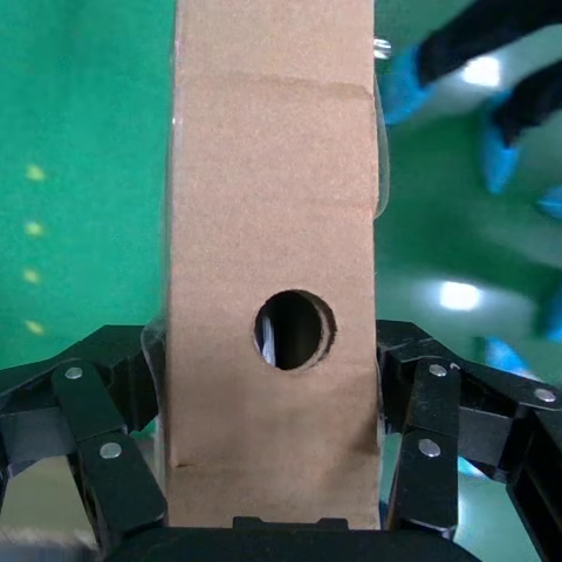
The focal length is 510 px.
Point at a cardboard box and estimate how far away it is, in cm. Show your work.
Location: (271, 427)
Endpoints: (169, 264), (372, 264)
Span in pixels = 372 − 169 = 203 px
True span ≈ 4.9 cm
Depth = focal length × true span / span in pixels = 510 × 4.9 / 203 = 12.3 cm
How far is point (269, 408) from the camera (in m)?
0.120
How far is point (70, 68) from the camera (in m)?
0.533
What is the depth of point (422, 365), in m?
0.117
